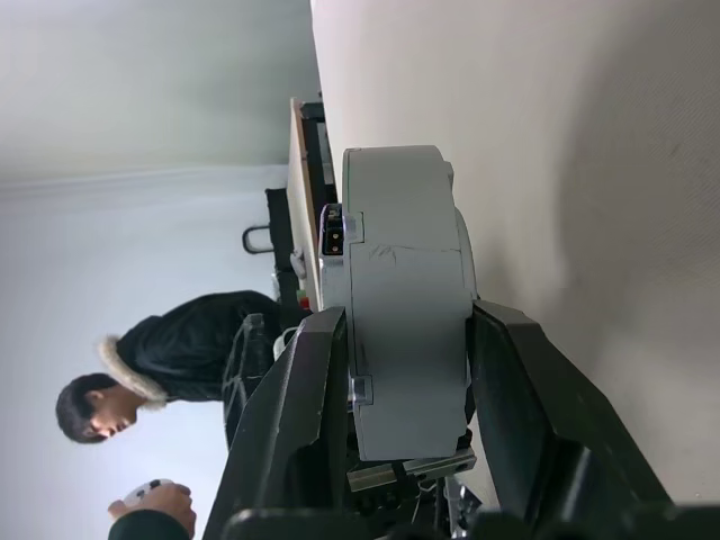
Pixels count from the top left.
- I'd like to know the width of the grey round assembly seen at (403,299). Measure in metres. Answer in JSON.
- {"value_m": 0.033}
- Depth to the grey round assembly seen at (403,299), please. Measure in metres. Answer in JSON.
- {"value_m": 0.092}
